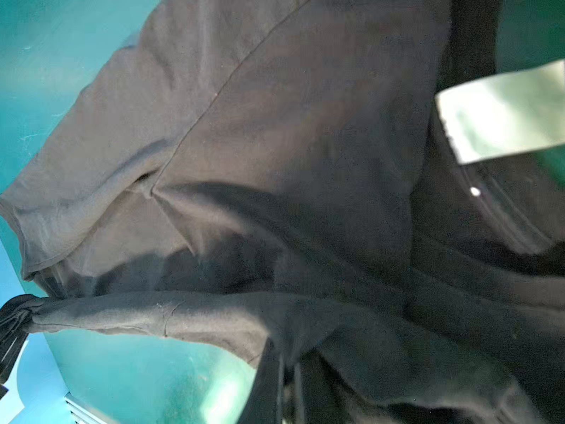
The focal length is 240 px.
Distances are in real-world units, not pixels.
### How far does the point at 229,239 sit from the point at 422,106?
It comes to 14.2 centimetres.

### What's the spatial distance between the point at 417,178 and the point at 347,131?
That's roughly 4.1 centimetres.

### Give me the direct distance from the point at 67,398 to the point at 254,160.
About 77.3 centimetres.

### Which is farther away in this picture, the point at 254,160 or the point at 347,131?
the point at 254,160

### What distance separates the point at 422,106 from the camera?
The depth is 10.8 centimetres.

### distance camera the point at 67,398
The point at 67,398 sits about 56.1 centimetres away.

